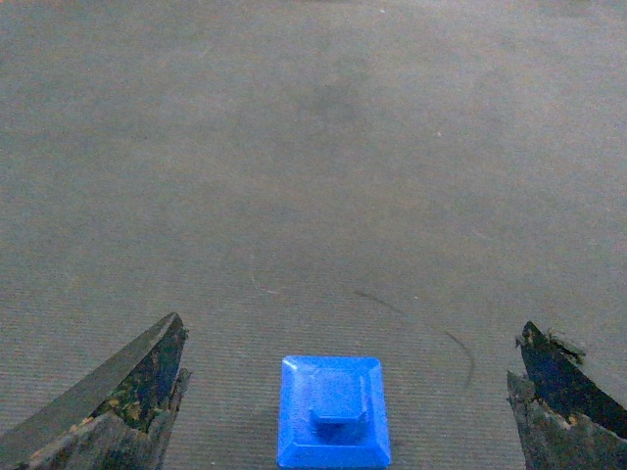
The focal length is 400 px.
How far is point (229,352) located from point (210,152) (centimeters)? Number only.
22.9
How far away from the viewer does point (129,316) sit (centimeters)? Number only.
26.9
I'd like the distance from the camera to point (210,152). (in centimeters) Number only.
40.4
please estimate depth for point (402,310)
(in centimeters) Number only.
28.7
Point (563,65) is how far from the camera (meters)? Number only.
0.643
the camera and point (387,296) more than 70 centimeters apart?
Nope
